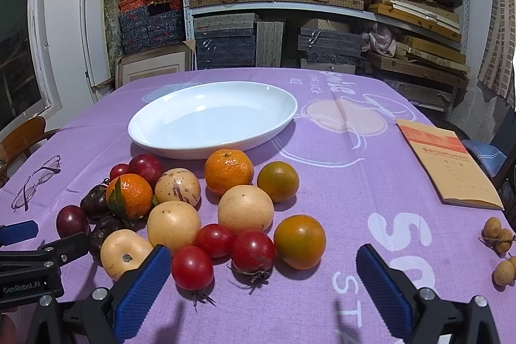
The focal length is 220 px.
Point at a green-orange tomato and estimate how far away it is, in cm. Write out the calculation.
Position in the image: (299, 241)
Opposite edges: (291, 216), (309, 269)
Size in the image = √((309 − 291)² + (269 − 216)²) = 56 px
Physical size ≈ 4.0 cm
Depth = focal length × physical size ÷ size in the image = 220 × 4.0 ÷ 56 = 15.7 cm
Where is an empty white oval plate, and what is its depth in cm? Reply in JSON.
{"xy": [212, 119], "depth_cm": 34.2}
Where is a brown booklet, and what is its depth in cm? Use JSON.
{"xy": [449, 163], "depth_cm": 25.9}
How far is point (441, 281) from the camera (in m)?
0.136
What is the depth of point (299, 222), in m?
0.151
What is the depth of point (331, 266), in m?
0.161
